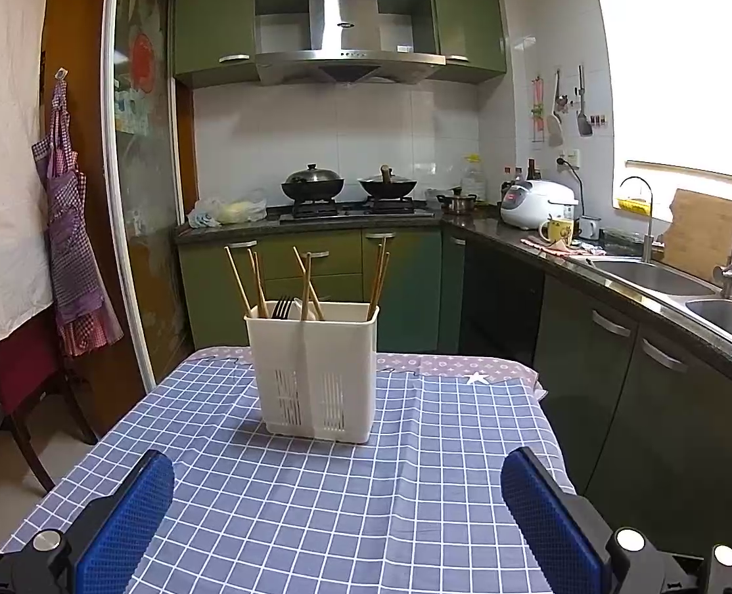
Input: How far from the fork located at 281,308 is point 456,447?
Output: approximately 26.6 centimetres
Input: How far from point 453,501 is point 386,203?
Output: approximately 186.0 centimetres
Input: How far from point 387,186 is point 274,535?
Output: approximately 184.4 centimetres
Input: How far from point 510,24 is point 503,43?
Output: approximately 13.3 centimetres
